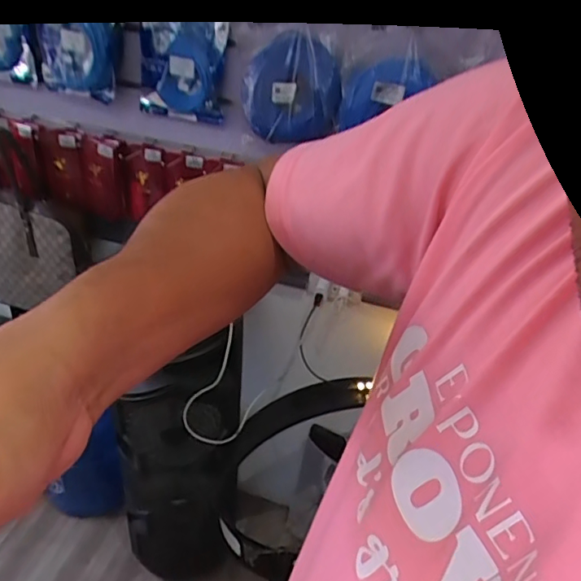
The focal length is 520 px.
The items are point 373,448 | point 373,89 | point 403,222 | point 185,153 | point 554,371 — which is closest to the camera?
point 554,371

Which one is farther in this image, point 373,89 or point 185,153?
point 185,153

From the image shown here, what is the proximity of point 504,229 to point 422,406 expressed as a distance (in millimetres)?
89

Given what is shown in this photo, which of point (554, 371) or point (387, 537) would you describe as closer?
point (554, 371)

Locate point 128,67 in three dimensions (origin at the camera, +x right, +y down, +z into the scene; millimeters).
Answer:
(-299, -413, 957)

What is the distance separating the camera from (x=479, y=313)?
0.755 feet

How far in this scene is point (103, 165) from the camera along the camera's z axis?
3.446 feet

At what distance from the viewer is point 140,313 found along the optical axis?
9.42 inches

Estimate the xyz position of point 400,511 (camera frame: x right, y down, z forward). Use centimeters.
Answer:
(4.9, 9.8, 22.9)

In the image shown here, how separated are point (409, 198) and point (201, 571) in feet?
4.437

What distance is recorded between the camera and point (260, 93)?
89.5 centimetres

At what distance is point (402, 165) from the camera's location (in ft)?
0.940

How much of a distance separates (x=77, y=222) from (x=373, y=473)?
984mm

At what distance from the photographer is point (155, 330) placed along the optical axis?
10.00 inches

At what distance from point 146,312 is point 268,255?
138 millimetres

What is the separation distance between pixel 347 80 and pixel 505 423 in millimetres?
739

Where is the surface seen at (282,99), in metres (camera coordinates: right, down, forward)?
(-0.013, -0.324, 0.878)

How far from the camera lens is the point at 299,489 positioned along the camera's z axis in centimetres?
144.9

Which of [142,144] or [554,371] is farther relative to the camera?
[142,144]

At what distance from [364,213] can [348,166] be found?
34mm

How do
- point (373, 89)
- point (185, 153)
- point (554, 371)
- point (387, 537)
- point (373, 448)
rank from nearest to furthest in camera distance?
1. point (554, 371)
2. point (387, 537)
3. point (373, 448)
4. point (373, 89)
5. point (185, 153)

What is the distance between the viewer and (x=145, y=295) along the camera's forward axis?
9.65 inches

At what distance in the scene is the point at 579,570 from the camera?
15.9 cm
